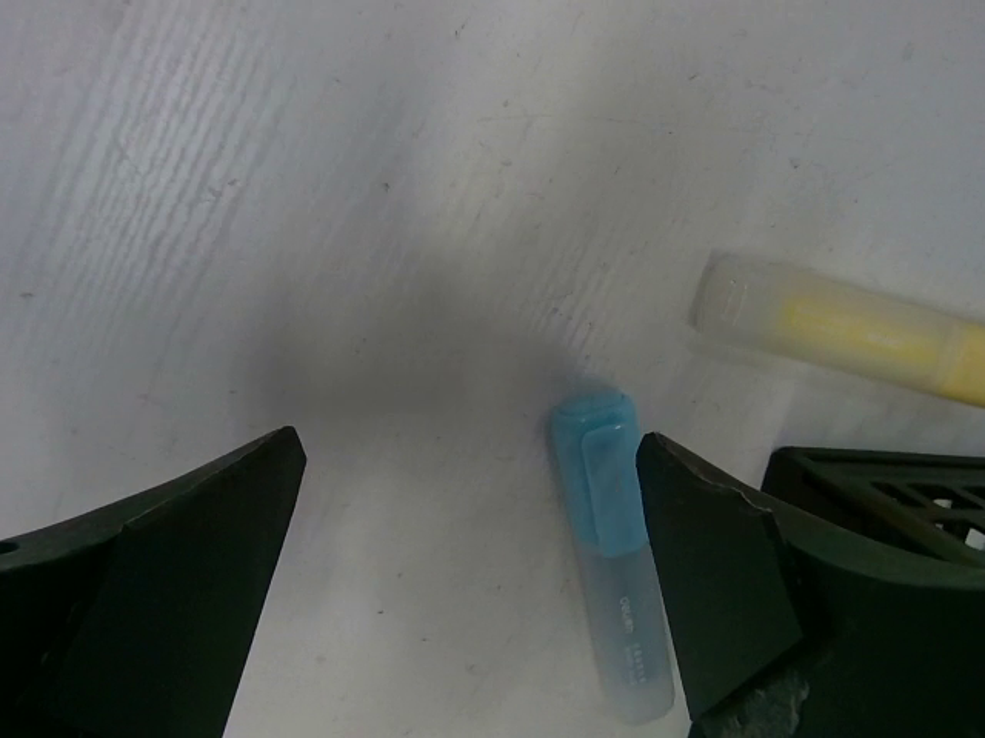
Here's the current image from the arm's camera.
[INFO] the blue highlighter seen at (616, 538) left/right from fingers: right by 4.1cm
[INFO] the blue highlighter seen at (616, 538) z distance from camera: 17.0cm
